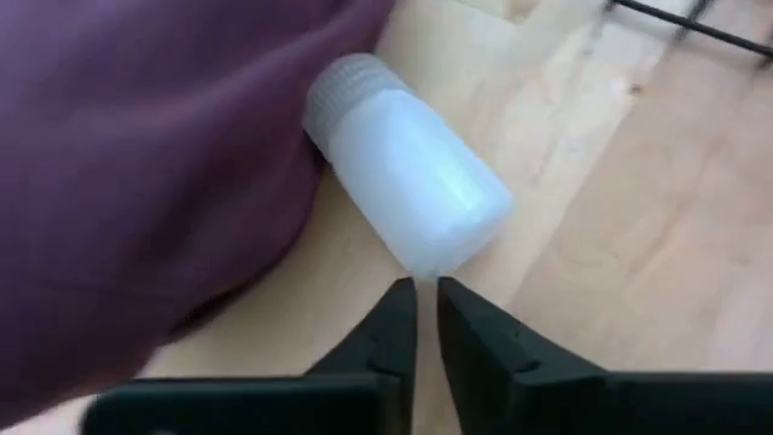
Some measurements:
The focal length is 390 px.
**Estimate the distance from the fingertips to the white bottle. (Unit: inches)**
1.2

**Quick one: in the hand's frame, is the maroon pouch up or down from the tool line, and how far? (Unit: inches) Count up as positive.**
+1.6

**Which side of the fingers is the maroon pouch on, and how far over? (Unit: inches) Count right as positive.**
-2.2

